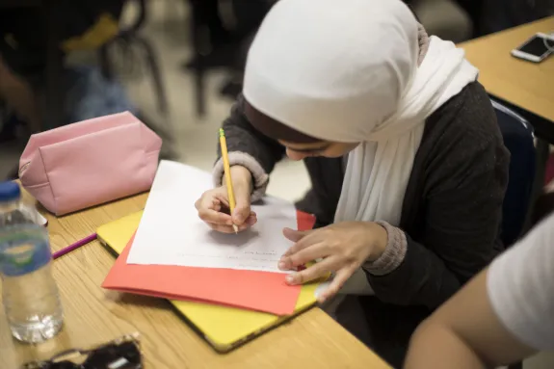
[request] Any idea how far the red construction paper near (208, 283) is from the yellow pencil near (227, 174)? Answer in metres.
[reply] ~0.20 metres.
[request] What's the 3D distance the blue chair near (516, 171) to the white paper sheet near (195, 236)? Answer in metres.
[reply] ~0.52 metres.
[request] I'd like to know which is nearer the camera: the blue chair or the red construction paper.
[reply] The red construction paper.
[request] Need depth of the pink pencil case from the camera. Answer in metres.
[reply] ~1.42 metres.
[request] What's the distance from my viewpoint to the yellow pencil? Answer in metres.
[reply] ~1.42 metres.
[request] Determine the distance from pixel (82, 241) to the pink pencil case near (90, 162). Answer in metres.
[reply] ~0.12 metres.
